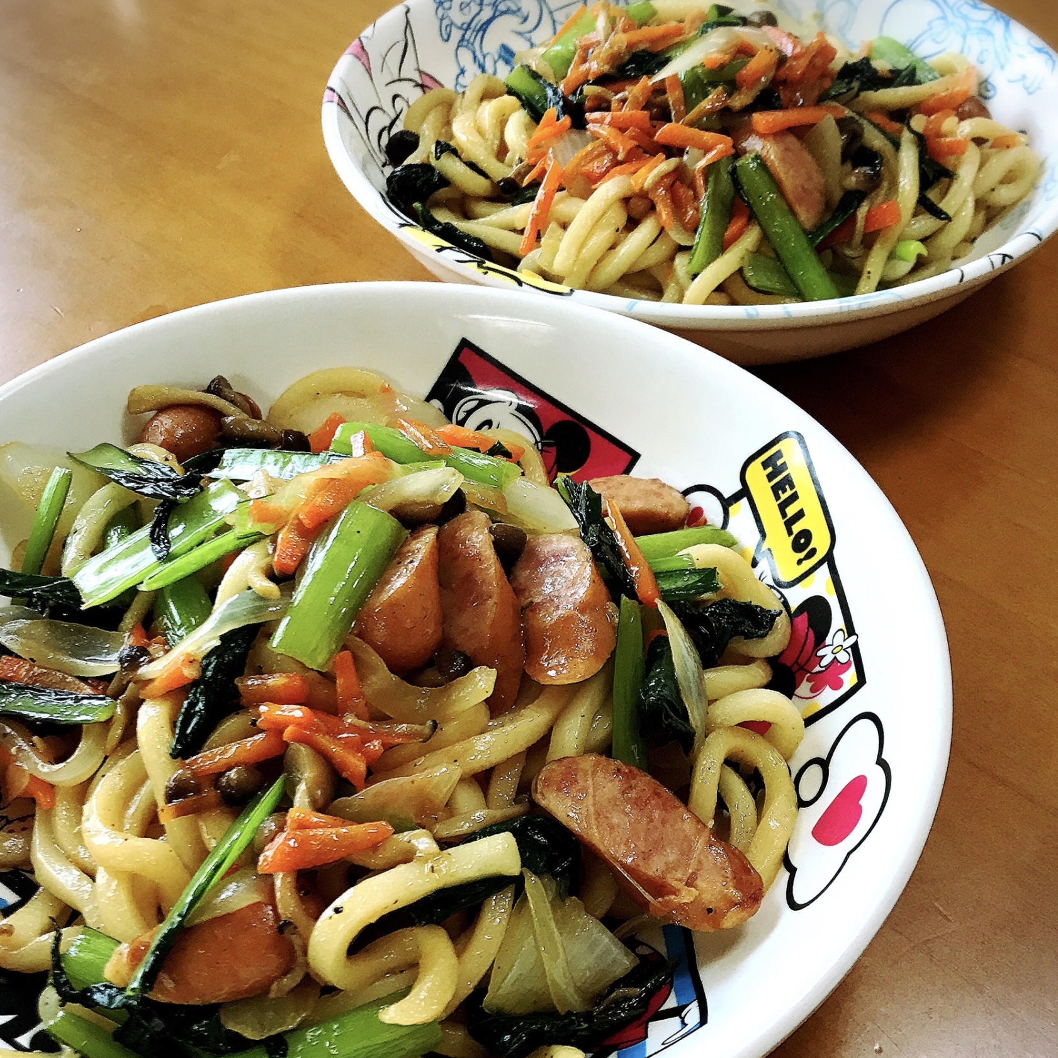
* **camera-to-sliced sausage at (650, 841) distance:** 0.26 meters
* **sensor-to-dark green leafy vegetable at (202, 885) distance:** 0.25 meters
* **the sliced onion at (686, 673) depth (from camera):** 0.28 meters
* **pixel (143, 561) observed depth:** 0.30 meters
